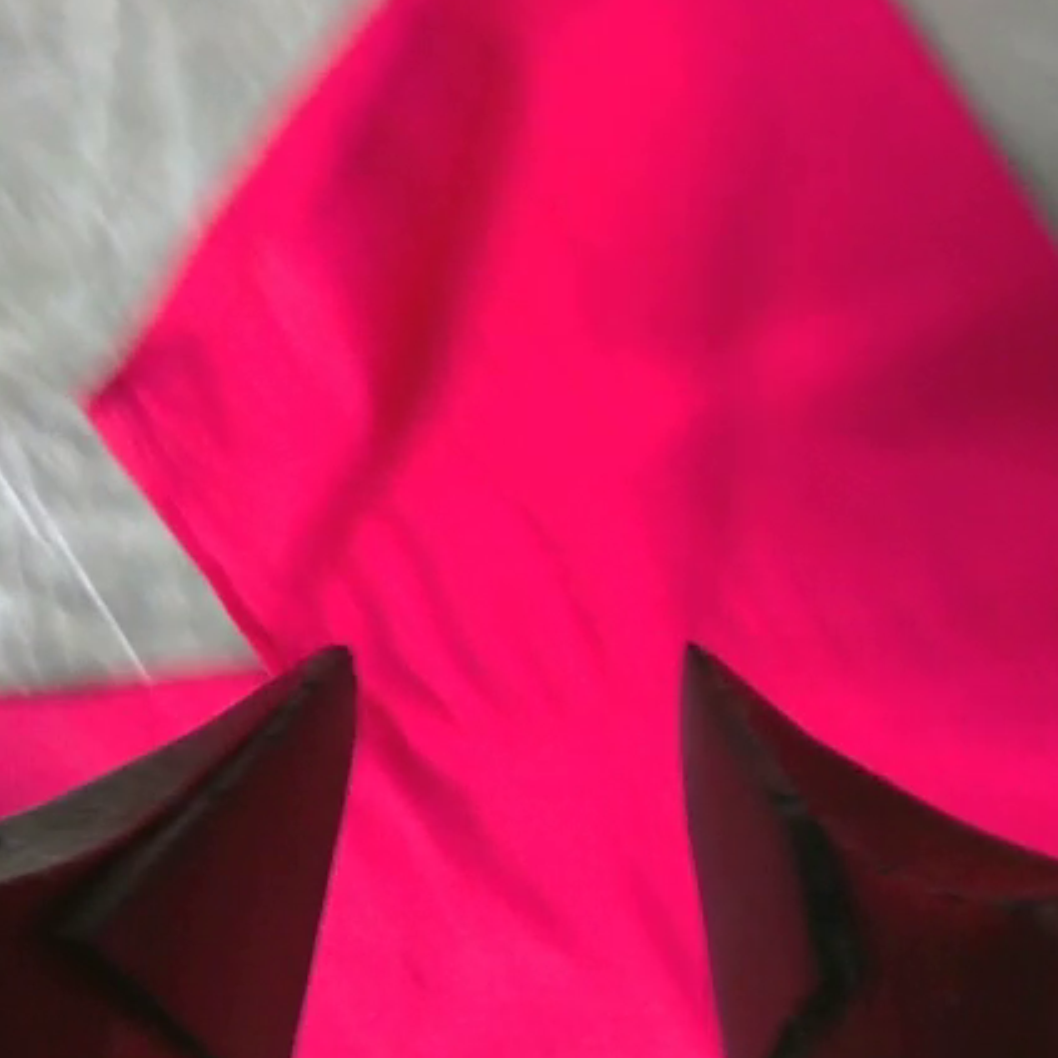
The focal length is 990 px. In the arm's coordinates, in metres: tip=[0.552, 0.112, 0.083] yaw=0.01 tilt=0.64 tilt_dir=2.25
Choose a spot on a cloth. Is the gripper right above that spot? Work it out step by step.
Cloth: at (631, 318)
Where the gripper would land: (654, 533)
Error right in the picture ≈ -0.006 m
Error up in the picture ≈ 0.043 m
Picture right, in the arm's axes = (cos(yaw), sin(yaw)) = (cos(0.01), sin(0.01)) = (1.000, 0.010)
Picture up, in the arm's axes = (-sin(yaw), cos(yaw)) = (-0.010, 1.000)
Move = error right × picture right + error up × picture up = -0.006 × (1.000, 0.010) + 0.043 × (-0.010, 1.000) = (-0.006, 0.043) m
New position = tip + move = (0.552, 0.112) + (-0.006, 0.043) = (0.546, 0.155) m
Distance to move = √((-0.006)² + 0.043²) = 0.043 m
Lined up (within 0.02 m)? 0.043 ≥ 0.02, so no
